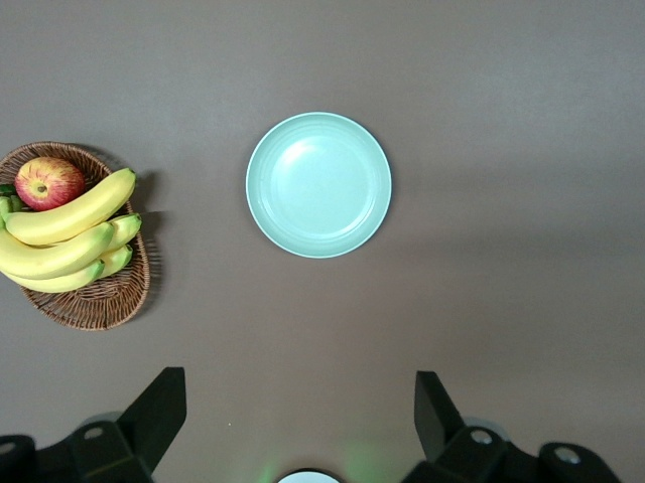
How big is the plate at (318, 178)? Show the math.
Real span ≈ 20.0 cm
Edge pixels: (318, 112), (318, 258)
Apparent span = 258 - 112 = 146 px
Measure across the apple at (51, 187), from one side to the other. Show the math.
Real span ≈ 6.4 cm
Edge pixels: (40, 157), (58, 205)
Apparent span = √((58 - 40)² + (205 - 157)²) = 51 px
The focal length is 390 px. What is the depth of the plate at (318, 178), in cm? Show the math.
Depth = focal length × real span / apparent span = 390 × 20.0 / 146 = 53.4 cm
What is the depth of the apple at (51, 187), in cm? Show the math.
Depth = focal length × real span / apparent span = 390 × 6.4 / 51 = 48.9 cm
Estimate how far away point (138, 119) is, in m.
0.539
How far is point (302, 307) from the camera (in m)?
0.607
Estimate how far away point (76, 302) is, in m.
0.604
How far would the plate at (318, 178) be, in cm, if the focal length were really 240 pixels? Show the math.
Depth = focal length × real span / apparent span = 240 × 20.0 / 146 = 32.9 cm
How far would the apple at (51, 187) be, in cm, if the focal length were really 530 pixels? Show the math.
Depth = focal length × real span / apparent span = 530 × 6.4 / 51 = 66.5 cm
